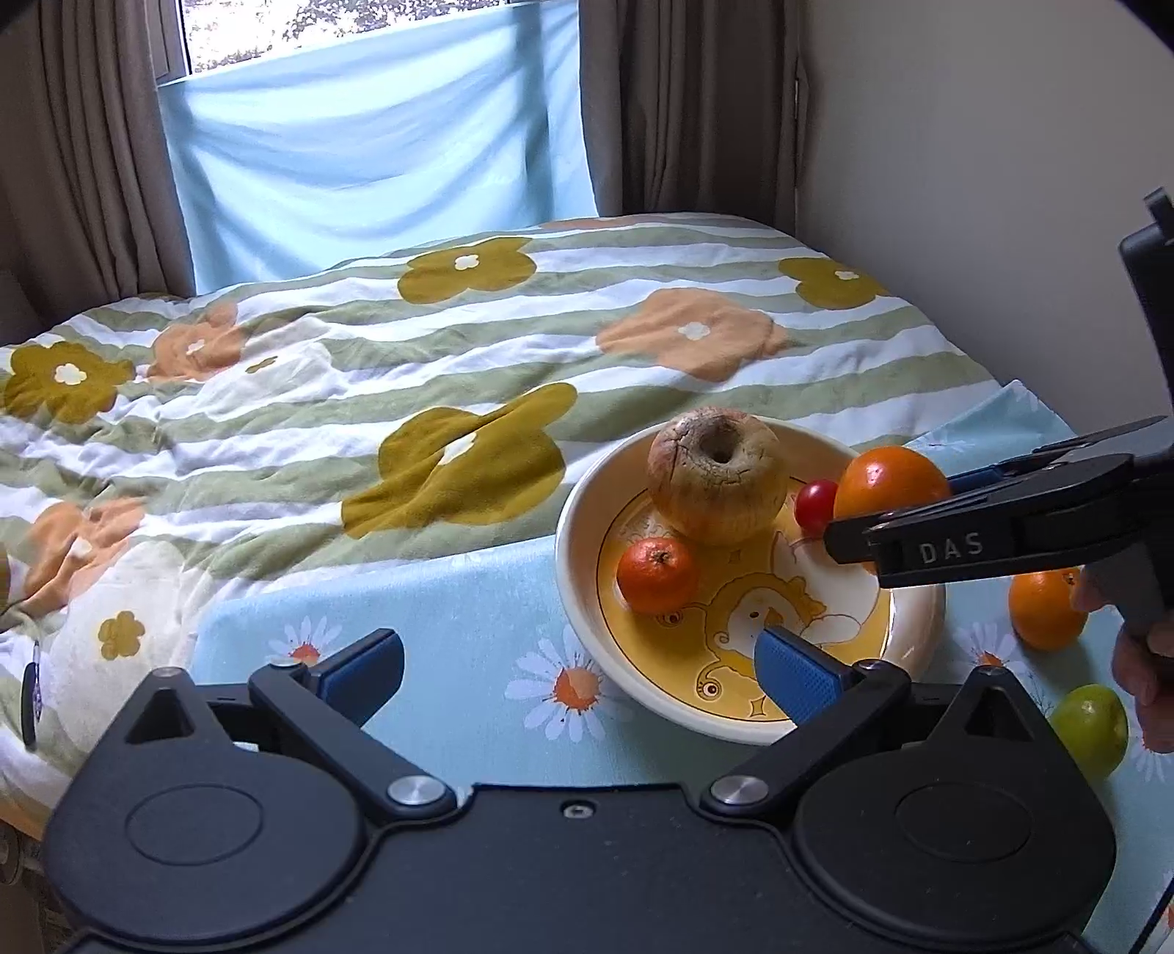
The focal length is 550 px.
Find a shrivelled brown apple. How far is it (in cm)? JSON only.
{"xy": [719, 475], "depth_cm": 24.8}
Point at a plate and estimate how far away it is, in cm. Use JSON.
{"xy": [687, 664], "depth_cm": 24.3}
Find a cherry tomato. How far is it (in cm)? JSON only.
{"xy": [817, 498], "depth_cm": 27.7}
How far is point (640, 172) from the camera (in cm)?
122.9
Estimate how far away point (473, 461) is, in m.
0.59
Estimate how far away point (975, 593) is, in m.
0.26
